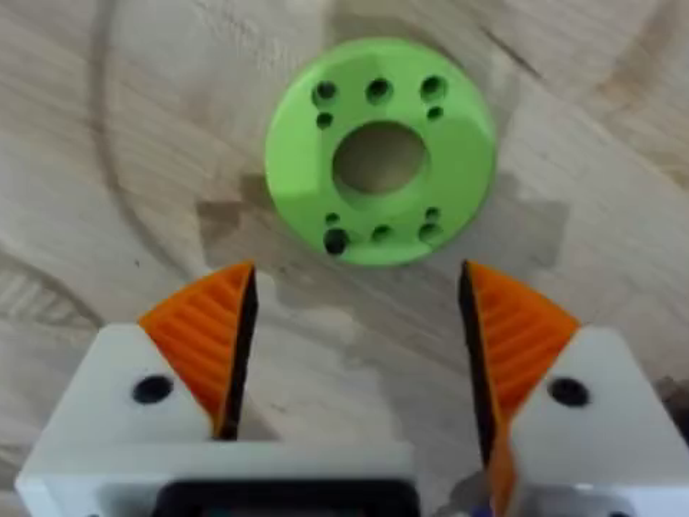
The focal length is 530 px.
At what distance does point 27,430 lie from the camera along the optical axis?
0.301 m

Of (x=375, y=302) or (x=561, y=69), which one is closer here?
(x=561, y=69)

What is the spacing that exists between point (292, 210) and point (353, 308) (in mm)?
71

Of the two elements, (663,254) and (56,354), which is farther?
(56,354)

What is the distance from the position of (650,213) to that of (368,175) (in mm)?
127

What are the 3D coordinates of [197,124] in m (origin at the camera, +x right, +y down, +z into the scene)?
(-0.059, -0.054, 0.209)

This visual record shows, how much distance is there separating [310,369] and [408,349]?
0.052 m

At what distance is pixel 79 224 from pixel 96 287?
3.4 cm

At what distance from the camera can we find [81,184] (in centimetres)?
22.2

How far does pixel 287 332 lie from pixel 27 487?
0.148m

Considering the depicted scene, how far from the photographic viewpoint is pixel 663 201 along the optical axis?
228mm

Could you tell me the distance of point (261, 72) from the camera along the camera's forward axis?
19.8 cm

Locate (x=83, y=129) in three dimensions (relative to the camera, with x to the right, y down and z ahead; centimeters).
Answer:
(-10.4, -5.1, 20.9)

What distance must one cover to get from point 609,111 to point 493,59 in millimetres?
53

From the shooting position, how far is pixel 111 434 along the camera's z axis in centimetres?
13.5

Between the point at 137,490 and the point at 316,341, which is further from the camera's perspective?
the point at 316,341

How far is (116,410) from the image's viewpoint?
0.469 ft

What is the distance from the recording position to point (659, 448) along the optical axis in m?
0.088

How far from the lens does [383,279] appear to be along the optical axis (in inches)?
9.76

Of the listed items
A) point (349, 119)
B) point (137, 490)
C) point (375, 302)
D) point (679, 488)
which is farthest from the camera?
point (375, 302)

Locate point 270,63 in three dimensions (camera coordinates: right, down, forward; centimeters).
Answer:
(-2.8, -7.3, 19.7)

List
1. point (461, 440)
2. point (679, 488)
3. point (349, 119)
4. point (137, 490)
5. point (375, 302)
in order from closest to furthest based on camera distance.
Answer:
point (679, 488)
point (137, 490)
point (349, 119)
point (375, 302)
point (461, 440)

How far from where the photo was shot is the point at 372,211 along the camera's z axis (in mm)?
210
